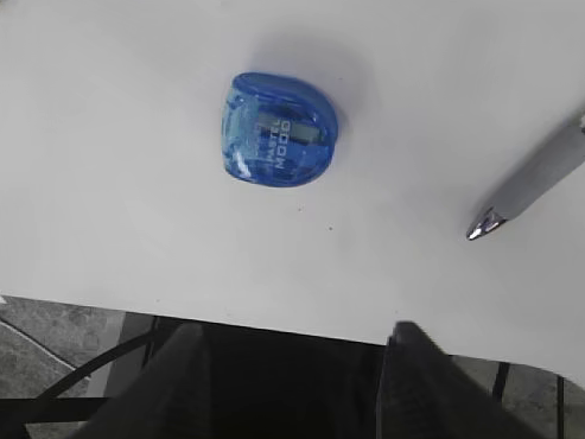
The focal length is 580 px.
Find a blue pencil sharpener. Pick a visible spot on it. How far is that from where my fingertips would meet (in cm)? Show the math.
Where the fingertips would meet: at (293, 339), depth ≈ 12.1 cm
Blue pencil sharpener: at (279, 121), depth ≈ 19.8 cm
Forward = object depth − fingertip depth = 19.8 − 12.1 = 7.7 cm
Right of the fingertips ≈ -0.5 cm
Down from the fingertips ≈ -5.8 cm
Total distance = √(forward² + right² + down²) = √(7.7² + (-0.5)² + (-5.8)²) = 9.7 cm
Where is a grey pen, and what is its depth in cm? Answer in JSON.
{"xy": [570, 146], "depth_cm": 19.5}
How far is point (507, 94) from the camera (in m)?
0.198
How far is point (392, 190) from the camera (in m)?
0.223
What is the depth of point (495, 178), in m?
0.213
